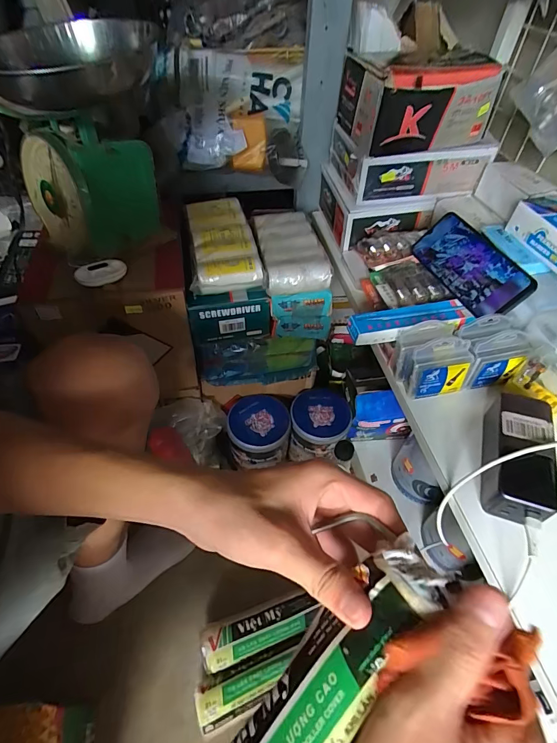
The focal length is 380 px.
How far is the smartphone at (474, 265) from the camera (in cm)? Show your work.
Edge pixels: (429, 228), (514, 307)
Actual span across the view ≈ 15.4 cm
Apparent span = √((514 - 429)² + (307 - 228)²) = 116 px
Distance from the camera = focal length × actual span / apparent span = 380 × 15.4 / 116 = 50.4 cm
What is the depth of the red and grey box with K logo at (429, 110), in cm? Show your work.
Edge pixels: (337, 105), (494, 102)
Actual span across the view ≈ 23.1 cm
Apparent span = √((494 - 337)² + (105 - 102)²) = 157 px
Distance from the camera = focal length × actual span / apparent span = 380 × 23.1 / 157 = 55.9 cm
